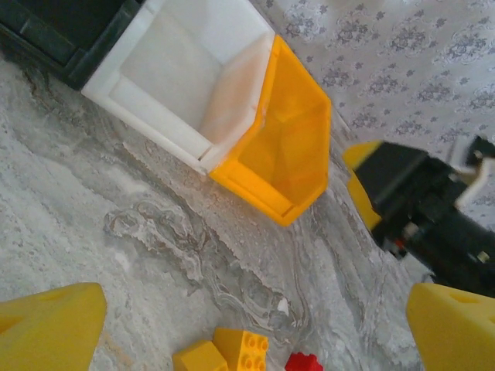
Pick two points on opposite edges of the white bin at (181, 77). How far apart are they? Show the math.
True span: about 12.0 cm
Edge pixels: (130, 23), (256, 108)
Span in pixels = sqrt((256 - 130)^2 + (108 - 23)^2) = 152 px
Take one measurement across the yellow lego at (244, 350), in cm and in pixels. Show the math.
True span: about 4.3 cm
Edge pixels: (216, 348), (265, 353)
Span in pixels = sqrt((265 - 216)^2 + (353 - 348)^2) = 49 px
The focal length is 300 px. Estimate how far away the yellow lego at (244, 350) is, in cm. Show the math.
Depth = focal length * true span / span in pixels = 300 * 4.3 / 49 = 26.3 cm
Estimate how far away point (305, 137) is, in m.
0.396
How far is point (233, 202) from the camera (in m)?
0.339
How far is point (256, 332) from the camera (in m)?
0.315
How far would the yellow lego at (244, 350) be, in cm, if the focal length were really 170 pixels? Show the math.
Depth = focal length * true span / span in pixels = 170 * 4.3 / 49 = 14.9 cm
